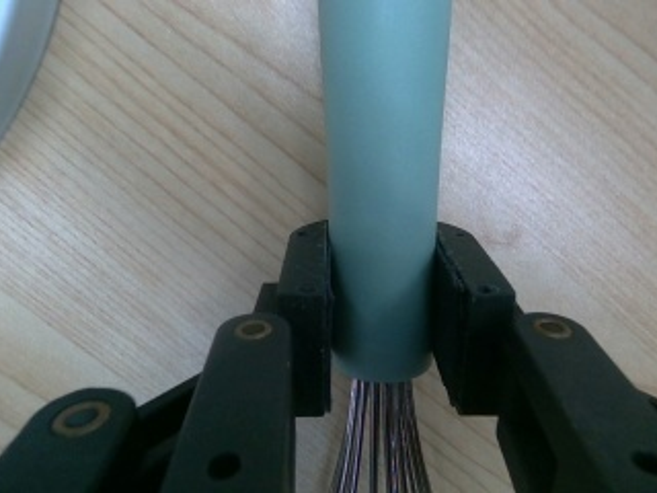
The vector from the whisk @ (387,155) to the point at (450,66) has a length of 4 centimetres.
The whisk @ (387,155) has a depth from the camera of 7 centimetres.
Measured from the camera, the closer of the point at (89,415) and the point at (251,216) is the point at (89,415).
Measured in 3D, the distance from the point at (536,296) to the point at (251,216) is 7 centimetres.
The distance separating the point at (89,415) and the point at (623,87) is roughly 12 centimetres.
